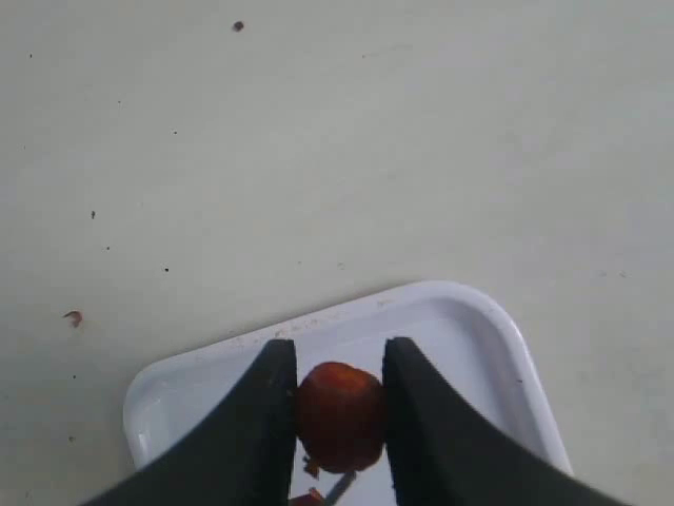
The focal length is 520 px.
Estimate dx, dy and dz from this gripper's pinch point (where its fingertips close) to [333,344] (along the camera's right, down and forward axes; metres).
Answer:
(-0.002, 0.015, 0.104)

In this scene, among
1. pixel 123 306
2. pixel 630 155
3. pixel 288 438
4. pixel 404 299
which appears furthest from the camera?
pixel 123 306

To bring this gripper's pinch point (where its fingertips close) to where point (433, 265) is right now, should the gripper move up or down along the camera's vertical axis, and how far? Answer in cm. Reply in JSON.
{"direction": "up", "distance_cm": 2.1}

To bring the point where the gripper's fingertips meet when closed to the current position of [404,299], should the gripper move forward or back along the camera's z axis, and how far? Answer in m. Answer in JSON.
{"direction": "forward", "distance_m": 0.086}

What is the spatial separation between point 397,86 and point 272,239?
0.086 meters

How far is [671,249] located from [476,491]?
0.152 meters

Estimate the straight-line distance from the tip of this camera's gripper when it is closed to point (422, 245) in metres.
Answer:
0.100

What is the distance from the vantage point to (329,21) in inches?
8.70

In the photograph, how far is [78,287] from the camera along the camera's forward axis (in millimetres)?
283

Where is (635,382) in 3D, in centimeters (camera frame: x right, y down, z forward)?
(10.5, 5.2, 18.3)

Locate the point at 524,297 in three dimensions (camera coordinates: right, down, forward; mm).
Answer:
(71, 25, 196)

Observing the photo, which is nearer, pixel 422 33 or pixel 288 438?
pixel 288 438

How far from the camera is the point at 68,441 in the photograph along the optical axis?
29.1 centimetres

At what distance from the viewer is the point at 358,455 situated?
107 millimetres

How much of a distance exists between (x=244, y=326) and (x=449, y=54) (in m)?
0.148

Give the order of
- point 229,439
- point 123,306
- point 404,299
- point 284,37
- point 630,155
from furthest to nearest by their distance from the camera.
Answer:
1. point 123,306
2. point 284,37
3. point 404,299
4. point 630,155
5. point 229,439

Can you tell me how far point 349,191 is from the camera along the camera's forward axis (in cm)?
22.1

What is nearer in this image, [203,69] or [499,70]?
[499,70]

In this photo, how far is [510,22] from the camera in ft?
0.636

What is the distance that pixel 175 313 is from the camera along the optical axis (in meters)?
0.259

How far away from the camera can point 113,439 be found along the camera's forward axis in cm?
27.8

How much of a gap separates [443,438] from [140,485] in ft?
0.137

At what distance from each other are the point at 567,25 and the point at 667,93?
0.041 meters

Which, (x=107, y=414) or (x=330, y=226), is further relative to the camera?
(x=107, y=414)

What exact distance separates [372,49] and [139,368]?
0.636ft

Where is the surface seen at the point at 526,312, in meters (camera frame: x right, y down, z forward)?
(0.072, 0.030, 0.196)

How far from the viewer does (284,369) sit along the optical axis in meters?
0.100
